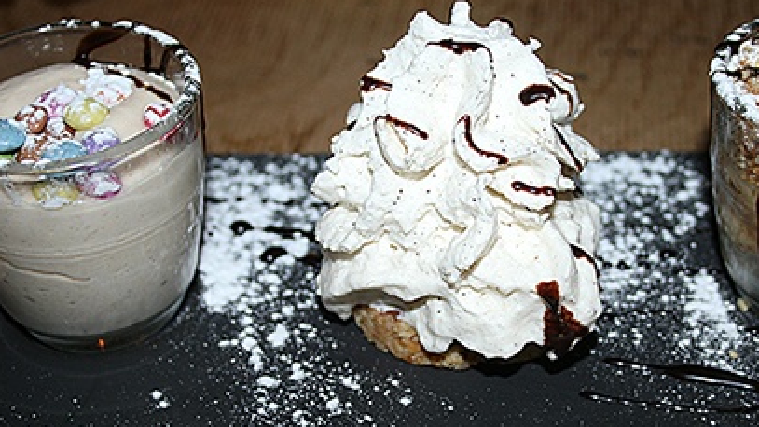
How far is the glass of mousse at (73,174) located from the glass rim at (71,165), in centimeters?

0.3 centimetres

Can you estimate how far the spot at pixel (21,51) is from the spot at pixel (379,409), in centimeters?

14.7 centimetres

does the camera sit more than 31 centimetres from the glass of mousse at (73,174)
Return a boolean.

True

